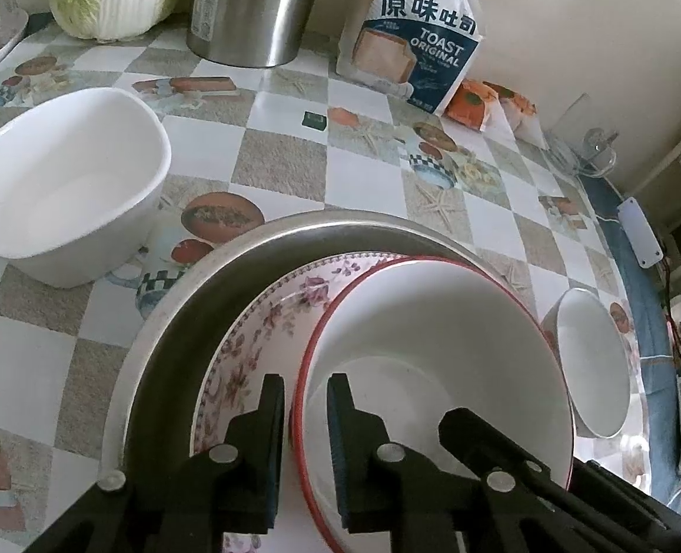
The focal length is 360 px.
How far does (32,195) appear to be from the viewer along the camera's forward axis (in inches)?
6.41

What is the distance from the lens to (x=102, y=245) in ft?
0.46

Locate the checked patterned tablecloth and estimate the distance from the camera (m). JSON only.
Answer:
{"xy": [280, 165], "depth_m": 0.256}

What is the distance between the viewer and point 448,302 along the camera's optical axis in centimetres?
14.3

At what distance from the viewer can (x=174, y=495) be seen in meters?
0.06

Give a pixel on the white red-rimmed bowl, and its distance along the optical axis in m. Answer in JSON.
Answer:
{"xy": [439, 336], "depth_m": 0.153}

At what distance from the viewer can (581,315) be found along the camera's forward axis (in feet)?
0.81

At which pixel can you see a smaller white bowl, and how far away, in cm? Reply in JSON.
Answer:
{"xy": [592, 365], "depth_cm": 24.2}

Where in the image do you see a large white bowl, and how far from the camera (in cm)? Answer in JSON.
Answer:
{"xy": [68, 183], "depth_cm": 18.8}

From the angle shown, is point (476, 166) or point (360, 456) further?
point (476, 166)

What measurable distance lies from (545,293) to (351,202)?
20.1cm

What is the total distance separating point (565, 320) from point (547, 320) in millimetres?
44

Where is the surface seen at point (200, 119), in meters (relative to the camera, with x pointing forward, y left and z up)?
(0.253, 0.108, 0.127)

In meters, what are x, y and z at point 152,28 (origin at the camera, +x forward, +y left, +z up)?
(0.307, 0.209, 0.297)

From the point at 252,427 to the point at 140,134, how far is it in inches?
6.49

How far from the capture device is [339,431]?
0.288ft

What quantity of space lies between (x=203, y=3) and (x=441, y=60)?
0.789ft

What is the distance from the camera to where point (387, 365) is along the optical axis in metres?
0.15

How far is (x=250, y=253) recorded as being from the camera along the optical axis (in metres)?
0.14

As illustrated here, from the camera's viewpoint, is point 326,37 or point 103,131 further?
point 326,37

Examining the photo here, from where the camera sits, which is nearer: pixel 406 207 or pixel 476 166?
pixel 406 207
